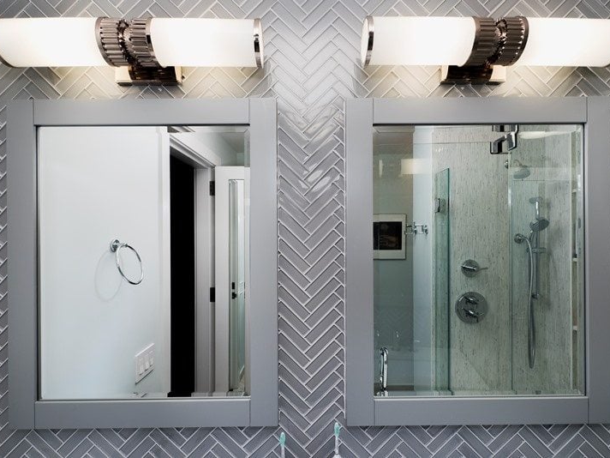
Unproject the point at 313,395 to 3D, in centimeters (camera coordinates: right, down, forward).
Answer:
(2, 44, 113)

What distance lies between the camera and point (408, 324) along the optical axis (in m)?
1.13

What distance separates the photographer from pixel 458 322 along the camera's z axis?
1.14 metres

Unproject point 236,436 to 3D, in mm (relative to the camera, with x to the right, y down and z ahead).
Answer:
(-182, 552, 1121)

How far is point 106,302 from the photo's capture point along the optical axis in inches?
43.5

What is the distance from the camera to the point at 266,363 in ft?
3.56

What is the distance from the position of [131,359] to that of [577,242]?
1.22 metres

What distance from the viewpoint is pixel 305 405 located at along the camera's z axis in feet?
3.70

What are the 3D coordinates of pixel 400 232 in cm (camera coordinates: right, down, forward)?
(25, 1, 111)

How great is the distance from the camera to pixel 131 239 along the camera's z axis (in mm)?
1108

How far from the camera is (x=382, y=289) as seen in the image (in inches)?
44.1

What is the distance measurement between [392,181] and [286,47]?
46 centimetres

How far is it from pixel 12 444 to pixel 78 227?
0.60 metres

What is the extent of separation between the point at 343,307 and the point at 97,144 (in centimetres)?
78

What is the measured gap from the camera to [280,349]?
112 centimetres

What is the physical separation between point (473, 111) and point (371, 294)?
545 millimetres

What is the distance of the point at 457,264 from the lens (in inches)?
44.8

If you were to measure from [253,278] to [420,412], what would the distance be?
556 millimetres
